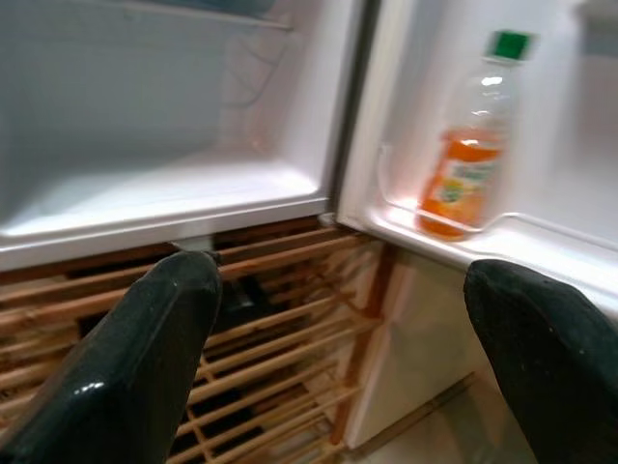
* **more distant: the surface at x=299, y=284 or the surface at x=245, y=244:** surface at x=299, y=284
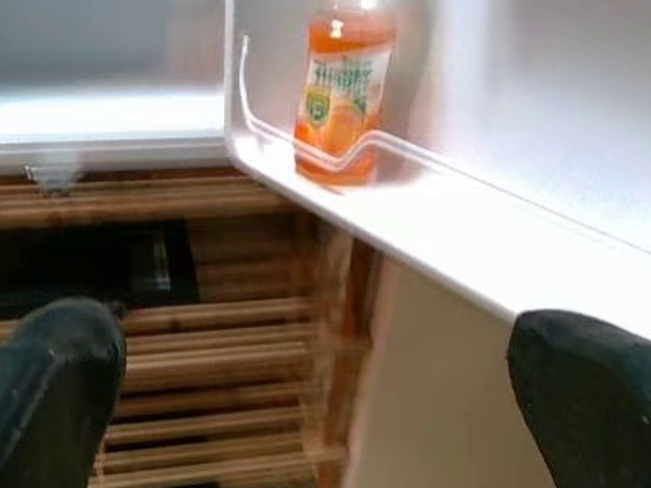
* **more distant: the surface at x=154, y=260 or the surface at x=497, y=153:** surface at x=154, y=260
